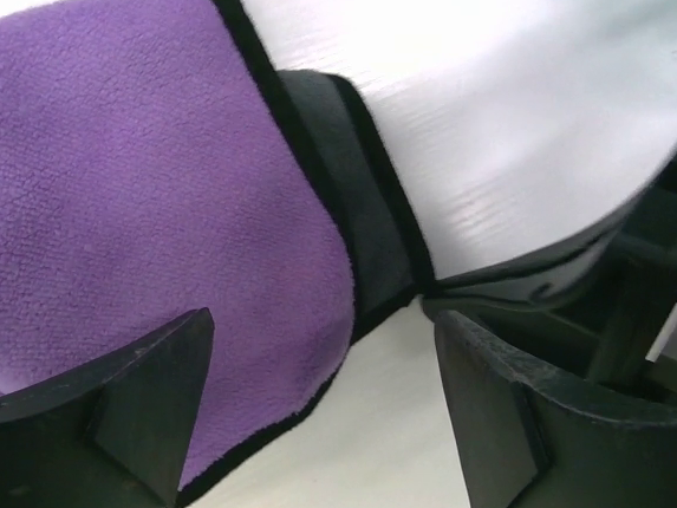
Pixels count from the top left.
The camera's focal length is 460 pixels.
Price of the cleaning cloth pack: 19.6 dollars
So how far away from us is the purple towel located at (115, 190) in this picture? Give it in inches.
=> About 5.8 in
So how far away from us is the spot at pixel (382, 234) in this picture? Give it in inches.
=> About 7.6 in
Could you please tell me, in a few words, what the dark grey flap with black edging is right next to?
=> The purple fabric
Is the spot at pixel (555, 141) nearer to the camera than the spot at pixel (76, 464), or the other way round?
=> The spot at pixel (76, 464)
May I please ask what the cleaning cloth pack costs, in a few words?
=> 19.6 dollars
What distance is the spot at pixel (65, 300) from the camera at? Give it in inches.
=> About 5.5 in
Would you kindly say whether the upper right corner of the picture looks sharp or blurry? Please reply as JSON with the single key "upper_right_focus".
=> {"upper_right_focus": "blurry"}
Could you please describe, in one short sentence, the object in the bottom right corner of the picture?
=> It is a dark gripper finger.
